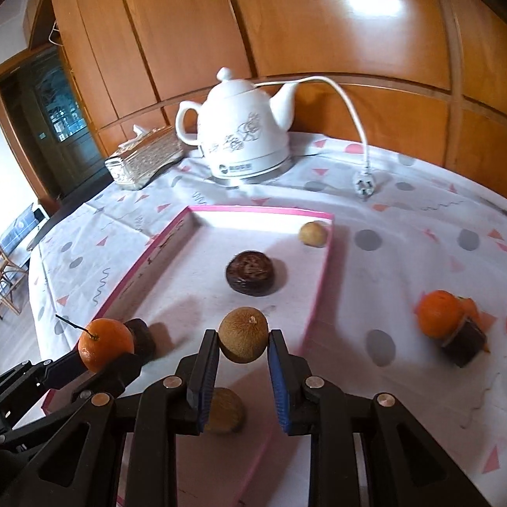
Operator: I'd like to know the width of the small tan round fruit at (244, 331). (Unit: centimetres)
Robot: I'd estimate 2.4 cm.
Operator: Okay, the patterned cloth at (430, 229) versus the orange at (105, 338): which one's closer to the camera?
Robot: The orange is closest.
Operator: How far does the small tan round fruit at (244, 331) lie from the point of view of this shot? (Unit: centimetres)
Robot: Its depth is about 11.0 cm.
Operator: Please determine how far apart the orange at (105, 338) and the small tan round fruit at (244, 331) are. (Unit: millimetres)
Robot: It comes to 89 mm.
